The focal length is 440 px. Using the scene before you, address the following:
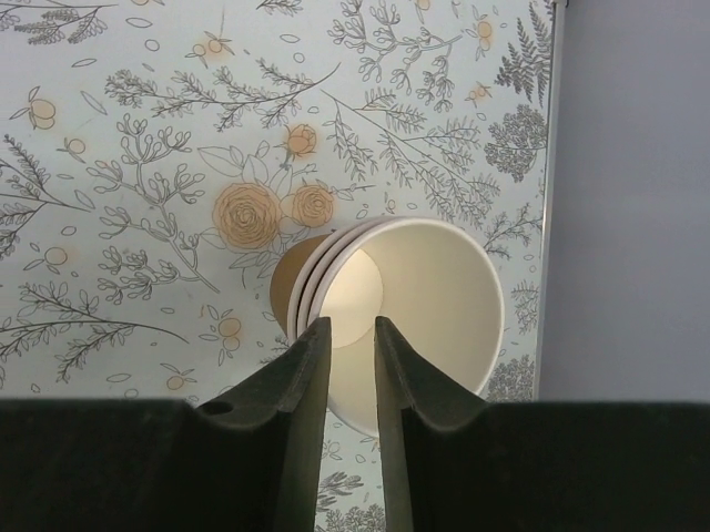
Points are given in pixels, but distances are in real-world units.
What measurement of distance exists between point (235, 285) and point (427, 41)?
0.674ft

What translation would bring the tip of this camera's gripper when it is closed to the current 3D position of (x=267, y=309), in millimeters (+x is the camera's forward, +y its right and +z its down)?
(114, -51, 4)

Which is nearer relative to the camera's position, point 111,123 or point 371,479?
point 111,123

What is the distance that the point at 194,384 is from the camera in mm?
249

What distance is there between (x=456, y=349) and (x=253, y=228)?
0.434ft

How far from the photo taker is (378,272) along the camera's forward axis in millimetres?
259

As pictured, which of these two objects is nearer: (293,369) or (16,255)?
(293,369)

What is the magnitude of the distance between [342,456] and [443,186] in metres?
0.20

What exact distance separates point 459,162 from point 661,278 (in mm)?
176

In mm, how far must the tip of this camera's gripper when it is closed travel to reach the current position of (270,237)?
126

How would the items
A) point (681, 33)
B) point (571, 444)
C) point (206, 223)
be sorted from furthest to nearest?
point (681, 33) > point (206, 223) > point (571, 444)

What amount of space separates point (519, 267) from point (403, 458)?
310mm

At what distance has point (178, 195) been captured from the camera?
0.766 feet

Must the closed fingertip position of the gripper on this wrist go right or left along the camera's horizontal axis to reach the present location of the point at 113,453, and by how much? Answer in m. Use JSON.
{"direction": "left", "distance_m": 0.016}

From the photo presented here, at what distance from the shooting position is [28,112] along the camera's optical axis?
0.20 meters

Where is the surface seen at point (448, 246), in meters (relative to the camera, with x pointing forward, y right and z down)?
(0.190, 0.041, -0.011)

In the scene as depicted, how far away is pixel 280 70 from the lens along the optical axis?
0.25 metres

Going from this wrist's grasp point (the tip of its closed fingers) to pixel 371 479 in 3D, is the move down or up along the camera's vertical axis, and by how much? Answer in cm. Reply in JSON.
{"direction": "down", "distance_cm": 13.2}

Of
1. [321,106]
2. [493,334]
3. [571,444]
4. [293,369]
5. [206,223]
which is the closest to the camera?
[571,444]

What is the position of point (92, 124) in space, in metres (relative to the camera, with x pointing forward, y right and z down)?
(0.212, -0.129, -0.072)

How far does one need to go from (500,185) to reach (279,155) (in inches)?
6.97

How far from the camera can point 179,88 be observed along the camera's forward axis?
0.747ft

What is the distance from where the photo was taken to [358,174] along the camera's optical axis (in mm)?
281

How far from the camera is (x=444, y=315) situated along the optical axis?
219 mm

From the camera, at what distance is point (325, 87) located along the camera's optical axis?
26.4 cm

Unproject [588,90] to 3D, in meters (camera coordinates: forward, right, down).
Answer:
(0.368, 0.199, -0.154)

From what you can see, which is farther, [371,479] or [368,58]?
[371,479]
